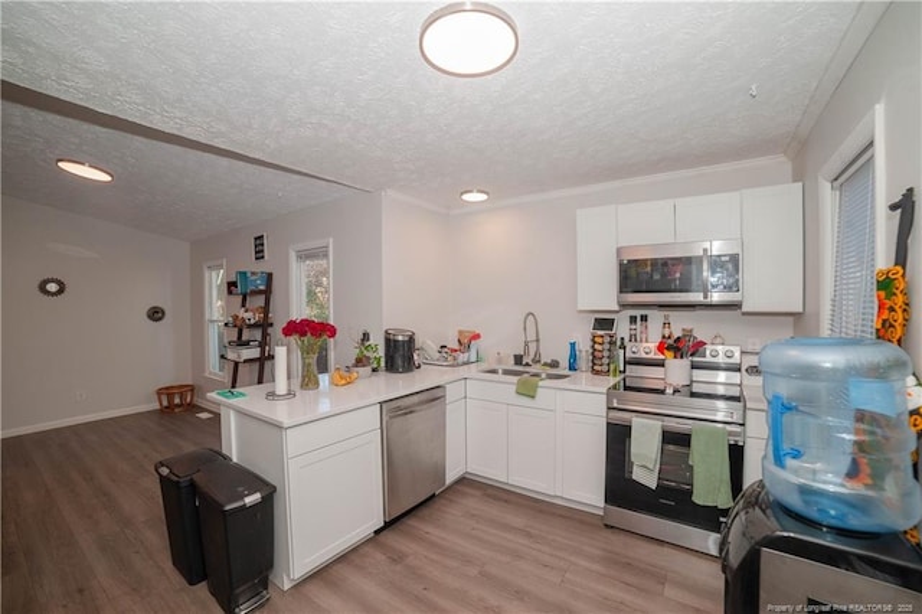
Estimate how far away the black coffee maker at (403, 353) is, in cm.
317.4
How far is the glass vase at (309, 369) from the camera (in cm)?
251.6
